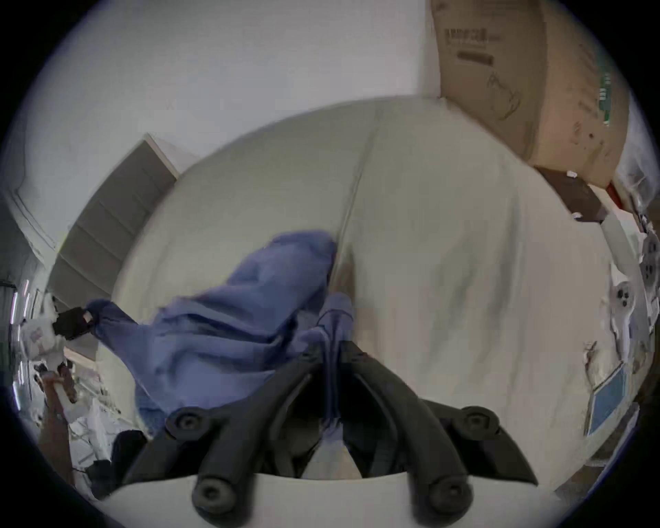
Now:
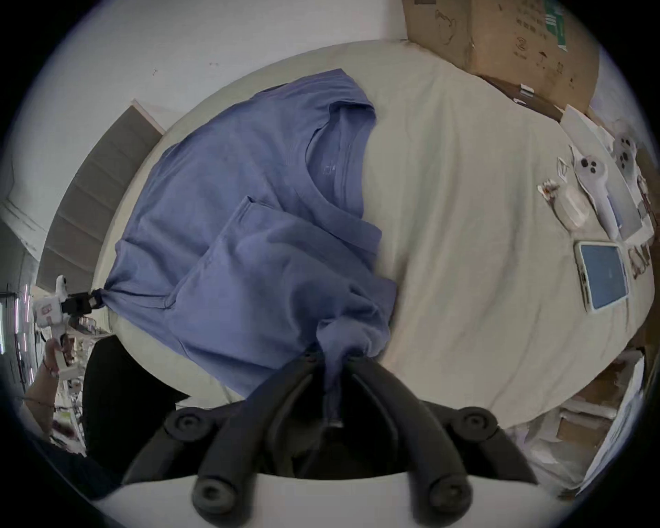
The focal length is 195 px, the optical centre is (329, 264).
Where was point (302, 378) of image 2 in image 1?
on the gripper
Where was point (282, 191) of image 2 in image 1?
hidden
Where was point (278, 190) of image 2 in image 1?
hidden
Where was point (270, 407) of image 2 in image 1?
on the gripper
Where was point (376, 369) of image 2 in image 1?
on the gripper
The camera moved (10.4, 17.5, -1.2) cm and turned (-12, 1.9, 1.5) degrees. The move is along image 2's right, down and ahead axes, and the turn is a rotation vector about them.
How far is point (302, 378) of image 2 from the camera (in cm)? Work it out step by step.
Match in image 1: it moves with the camera, so can't triangulate
Estimated depth: about 7.3 cm
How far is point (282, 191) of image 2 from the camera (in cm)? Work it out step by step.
Match in image 1: hidden, so can't triangulate
Estimated depth: about 19.0 cm
